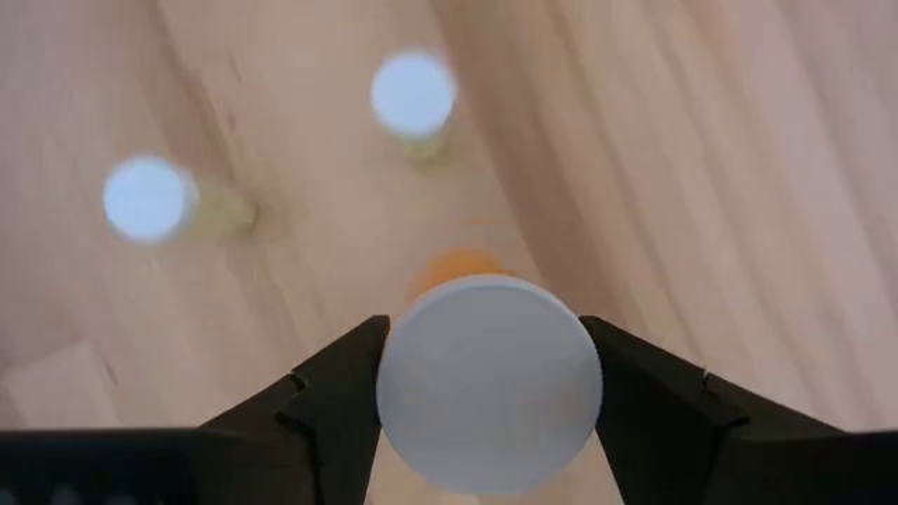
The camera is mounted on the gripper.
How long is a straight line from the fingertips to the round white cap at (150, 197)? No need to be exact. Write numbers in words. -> eleven centimetres
